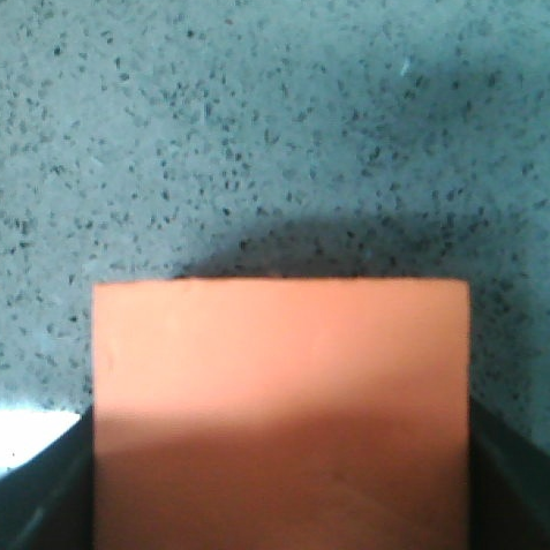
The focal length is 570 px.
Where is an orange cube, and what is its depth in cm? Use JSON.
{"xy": [280, 400], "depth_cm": 8.7}
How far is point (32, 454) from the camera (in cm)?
14.6
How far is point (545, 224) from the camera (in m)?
0.152
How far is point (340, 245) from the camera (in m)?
0.151
